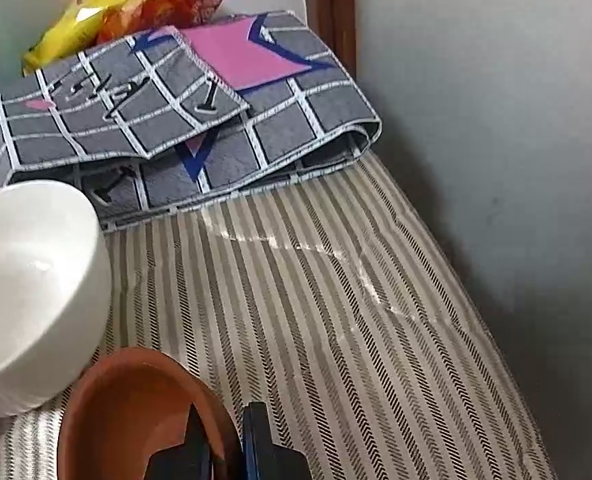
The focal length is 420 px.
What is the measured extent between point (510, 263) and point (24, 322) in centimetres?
36.5

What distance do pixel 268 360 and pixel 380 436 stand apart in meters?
0.060

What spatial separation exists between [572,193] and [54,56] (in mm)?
467

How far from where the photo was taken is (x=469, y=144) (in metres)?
0.362

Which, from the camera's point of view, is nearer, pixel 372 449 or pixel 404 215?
pixel 372 449

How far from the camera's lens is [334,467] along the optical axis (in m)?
0.146

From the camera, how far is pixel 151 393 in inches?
4.53

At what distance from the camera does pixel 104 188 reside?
0.247 meters

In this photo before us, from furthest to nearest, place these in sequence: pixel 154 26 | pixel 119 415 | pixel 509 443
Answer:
pixel 154 26, pixel 509 443, pixel 119 415

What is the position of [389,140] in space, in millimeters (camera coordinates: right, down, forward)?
(119, -126, 513)

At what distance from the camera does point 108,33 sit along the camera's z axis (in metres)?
0.335

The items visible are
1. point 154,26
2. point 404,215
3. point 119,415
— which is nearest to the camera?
point 119,415

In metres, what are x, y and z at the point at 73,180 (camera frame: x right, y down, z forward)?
(-0.142, -0.043, 0.245)

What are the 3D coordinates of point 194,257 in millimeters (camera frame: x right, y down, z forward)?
(-55, 9, 225)

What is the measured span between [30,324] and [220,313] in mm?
97

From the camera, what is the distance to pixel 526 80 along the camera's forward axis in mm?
263

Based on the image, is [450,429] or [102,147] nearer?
[450,429]

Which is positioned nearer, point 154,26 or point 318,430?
point 318,430

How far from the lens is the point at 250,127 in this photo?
0.889ft

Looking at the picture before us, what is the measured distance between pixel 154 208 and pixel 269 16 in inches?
8.00

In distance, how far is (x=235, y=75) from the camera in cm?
28.3

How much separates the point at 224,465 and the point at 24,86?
1.101ft

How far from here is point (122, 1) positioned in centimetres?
33.6
